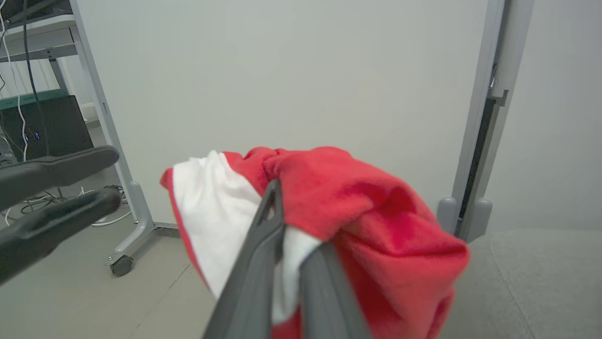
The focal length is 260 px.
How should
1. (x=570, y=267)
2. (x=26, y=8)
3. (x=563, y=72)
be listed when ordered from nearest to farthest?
(x=570, y=267) → (x=563, y=72) → (x=26, y=8)

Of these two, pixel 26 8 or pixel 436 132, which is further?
pixel 26 8

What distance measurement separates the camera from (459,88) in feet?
1.830

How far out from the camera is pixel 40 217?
11.9 cm

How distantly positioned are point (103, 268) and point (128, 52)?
70.0 cm

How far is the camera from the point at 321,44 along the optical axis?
0.571 metres

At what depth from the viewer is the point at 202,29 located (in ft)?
1.980

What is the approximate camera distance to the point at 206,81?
0.656 metres

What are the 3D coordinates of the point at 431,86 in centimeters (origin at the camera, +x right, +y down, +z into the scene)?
(28.1, -18.0, 56.7)

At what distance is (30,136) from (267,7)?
5.634 ft

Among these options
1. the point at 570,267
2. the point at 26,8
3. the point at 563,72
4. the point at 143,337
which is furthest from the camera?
the point at 26,8

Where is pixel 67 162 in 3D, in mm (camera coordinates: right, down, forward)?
(-106, -3, 109)

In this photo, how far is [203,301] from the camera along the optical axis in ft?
2.266

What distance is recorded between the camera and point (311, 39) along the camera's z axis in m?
0.570

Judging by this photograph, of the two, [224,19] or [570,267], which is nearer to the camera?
[570,267]

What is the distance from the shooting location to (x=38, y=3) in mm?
732

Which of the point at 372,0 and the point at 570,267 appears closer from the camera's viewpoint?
the point at 570,267

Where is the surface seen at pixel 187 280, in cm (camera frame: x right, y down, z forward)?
(-35.0, 33.9, 76.1)

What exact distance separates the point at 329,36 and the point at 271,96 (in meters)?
0.190

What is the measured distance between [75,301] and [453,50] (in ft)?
3.854

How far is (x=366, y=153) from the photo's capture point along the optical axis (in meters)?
0.658

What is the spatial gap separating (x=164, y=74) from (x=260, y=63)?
27.5 centimetres

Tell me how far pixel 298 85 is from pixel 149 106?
44.6 cm
